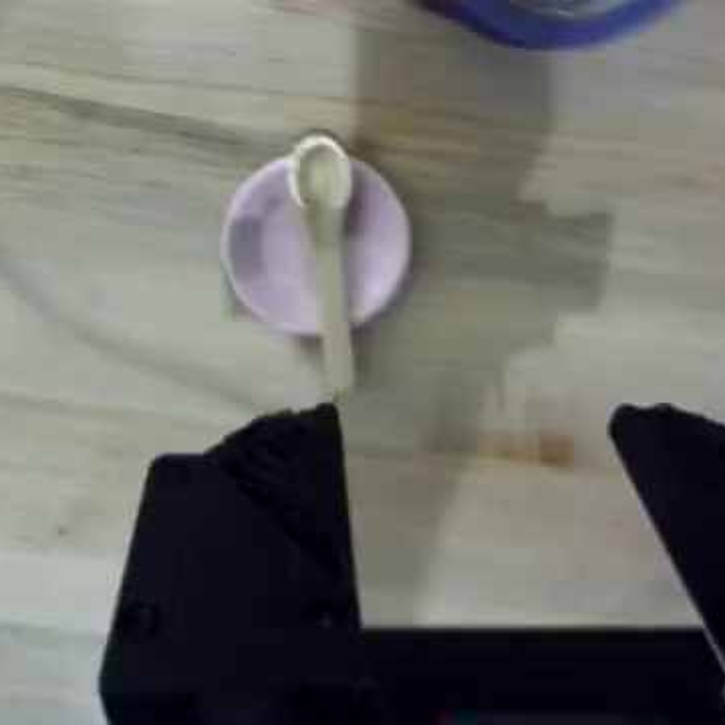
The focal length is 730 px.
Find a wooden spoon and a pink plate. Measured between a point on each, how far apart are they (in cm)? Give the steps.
Wooden spoon: at (325, 240), depth ~ 30.1 cm
Pink plate: at (272, 254), depth ~ 31.5 cm
Difference in the image plane ~ 2.3 cm
Depth difference = 31.5 - 30.1 = 1.4 cm
Distance = sqrt(difference in the image plane**2 + depth difference**2) = sqrt(2.3**2 + 1.4**2) = 2.7 cm
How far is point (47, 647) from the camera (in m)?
0.405
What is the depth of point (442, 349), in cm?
34.2
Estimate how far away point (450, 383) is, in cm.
34.9
